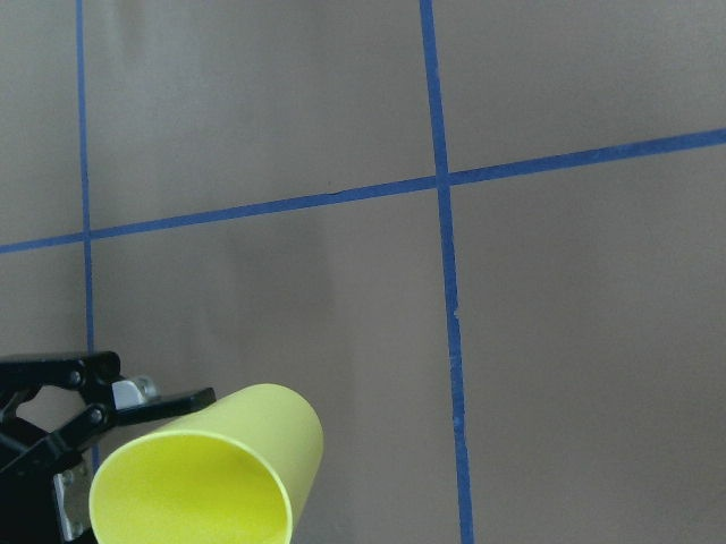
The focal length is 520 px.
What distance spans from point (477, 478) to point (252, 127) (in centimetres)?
35.0

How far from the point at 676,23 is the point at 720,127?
75 mm

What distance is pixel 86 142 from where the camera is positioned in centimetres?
56.3

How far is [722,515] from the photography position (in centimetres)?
32.5

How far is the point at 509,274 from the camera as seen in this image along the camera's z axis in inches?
14.96

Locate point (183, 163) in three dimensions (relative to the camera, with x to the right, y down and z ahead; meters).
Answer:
(-0.174, -0.103, 0.507)

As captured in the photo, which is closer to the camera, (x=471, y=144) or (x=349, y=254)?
(x=471, y=144)

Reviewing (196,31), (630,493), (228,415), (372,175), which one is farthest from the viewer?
(196,31)

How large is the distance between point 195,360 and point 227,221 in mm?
136

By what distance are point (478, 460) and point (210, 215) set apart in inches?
12.48

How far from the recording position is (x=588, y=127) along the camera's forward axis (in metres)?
0.360

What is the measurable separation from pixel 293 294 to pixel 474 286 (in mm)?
158

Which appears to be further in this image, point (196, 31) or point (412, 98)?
point (196, 31)

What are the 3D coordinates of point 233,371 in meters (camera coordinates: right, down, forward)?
(-0.119, 0.093, 0.479)

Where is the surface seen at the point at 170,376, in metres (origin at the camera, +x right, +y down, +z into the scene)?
(-0.187, 0.104, 0.509)

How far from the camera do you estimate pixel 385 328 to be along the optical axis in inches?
16.50

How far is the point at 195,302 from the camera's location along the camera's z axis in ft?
1.634

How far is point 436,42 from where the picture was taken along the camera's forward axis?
15.96 inches

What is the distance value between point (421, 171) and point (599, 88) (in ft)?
0.444

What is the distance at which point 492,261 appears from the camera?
385mm

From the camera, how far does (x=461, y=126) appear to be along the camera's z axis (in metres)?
0.396

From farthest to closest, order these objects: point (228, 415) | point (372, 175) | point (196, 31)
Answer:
point (196, 31) > point (372, 175) > point (228, 415)

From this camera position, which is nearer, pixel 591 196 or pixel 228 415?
pixel 228 415
